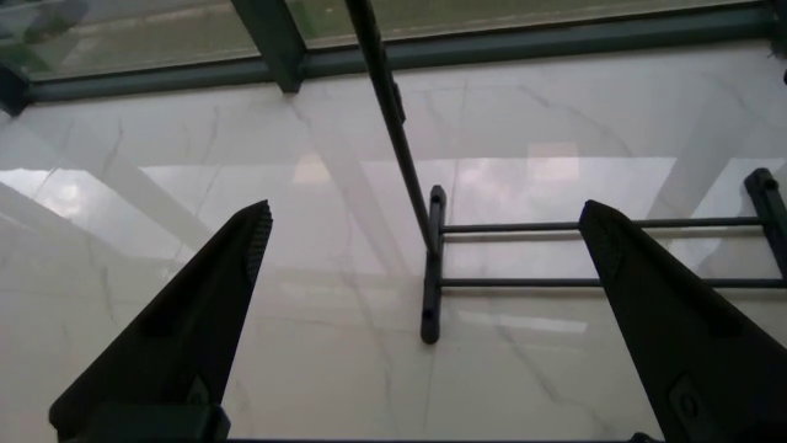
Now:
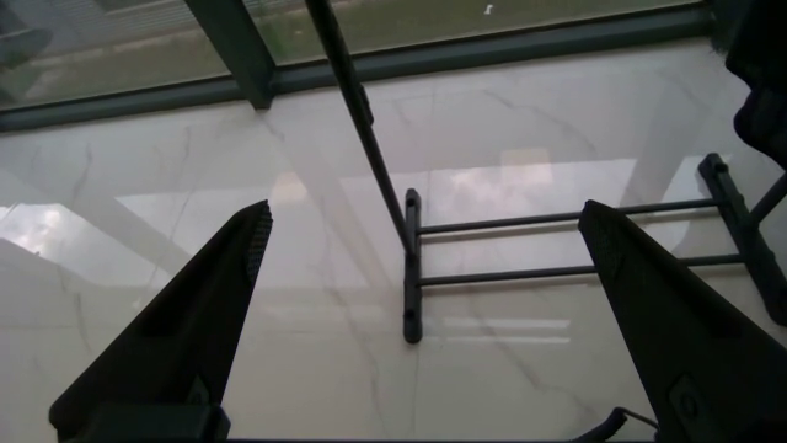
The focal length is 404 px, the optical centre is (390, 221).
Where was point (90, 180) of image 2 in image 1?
[120, 154]
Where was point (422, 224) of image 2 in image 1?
[446, 222]
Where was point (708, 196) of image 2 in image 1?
[753, 214]
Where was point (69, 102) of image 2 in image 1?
[103, 75]
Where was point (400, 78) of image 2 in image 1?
[432, 67]
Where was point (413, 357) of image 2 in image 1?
[429, 358]
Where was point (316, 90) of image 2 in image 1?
[345, 76]
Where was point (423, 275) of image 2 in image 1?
[444, 275]
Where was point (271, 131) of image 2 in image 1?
[298, 115]
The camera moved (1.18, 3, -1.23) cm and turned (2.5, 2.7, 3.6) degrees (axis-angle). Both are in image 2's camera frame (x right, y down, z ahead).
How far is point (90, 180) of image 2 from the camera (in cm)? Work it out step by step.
Match in image 1: (120, 154)
Lens distortion: small
With the camera's turn undone = (120, 154) rotated by (-2.5, -2.7, -3.6) degrees = (90, 188)
Disparity in y = 188 - 180 = 8 px, too small to triangulate
Depth by eye ≈ 141.0 cm
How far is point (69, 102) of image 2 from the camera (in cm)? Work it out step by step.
Match in image 1: (103, 75)
Lens distortion: small
With the camera's turn undone = (103, 75) rotated by (-2.5, -2.7, -3.6) degrees = (69, 109)
Disparity in y = 109 - 102 = 7 px, too small to triangulate
Depth by eye ≈ 156.9 cm
